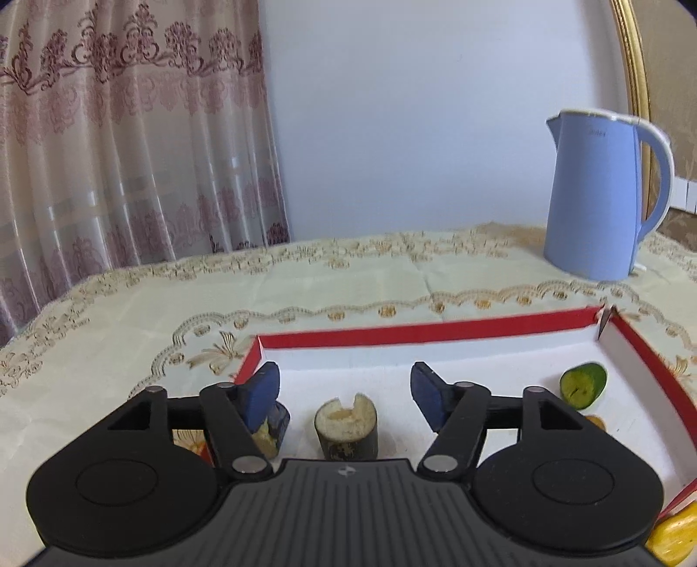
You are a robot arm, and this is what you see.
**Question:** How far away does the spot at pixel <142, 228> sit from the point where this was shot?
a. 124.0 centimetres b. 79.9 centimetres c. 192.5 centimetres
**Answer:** b

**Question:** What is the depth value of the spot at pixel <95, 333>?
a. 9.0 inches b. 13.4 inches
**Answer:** b

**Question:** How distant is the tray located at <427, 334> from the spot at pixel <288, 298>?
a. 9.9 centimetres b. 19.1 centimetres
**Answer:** b

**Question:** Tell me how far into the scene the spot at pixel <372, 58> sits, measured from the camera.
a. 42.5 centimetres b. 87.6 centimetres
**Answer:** b

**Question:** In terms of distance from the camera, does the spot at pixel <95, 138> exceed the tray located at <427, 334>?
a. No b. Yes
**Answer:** b

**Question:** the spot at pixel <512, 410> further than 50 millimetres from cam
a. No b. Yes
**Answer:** b

